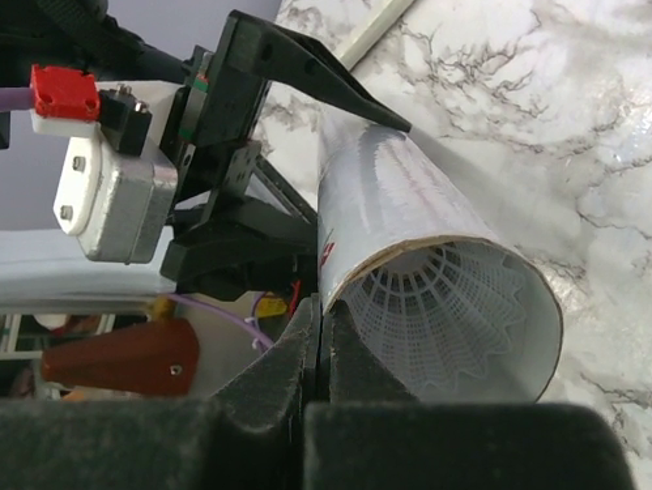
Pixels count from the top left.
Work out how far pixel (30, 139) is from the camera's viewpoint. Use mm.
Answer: 665 mm
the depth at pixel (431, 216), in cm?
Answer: 14.3 cm
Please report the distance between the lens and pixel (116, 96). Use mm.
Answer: 182 mm
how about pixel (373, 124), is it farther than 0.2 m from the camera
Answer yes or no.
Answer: yes
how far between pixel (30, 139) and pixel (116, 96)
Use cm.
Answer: 57.7 cm
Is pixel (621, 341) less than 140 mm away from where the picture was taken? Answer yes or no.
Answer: no
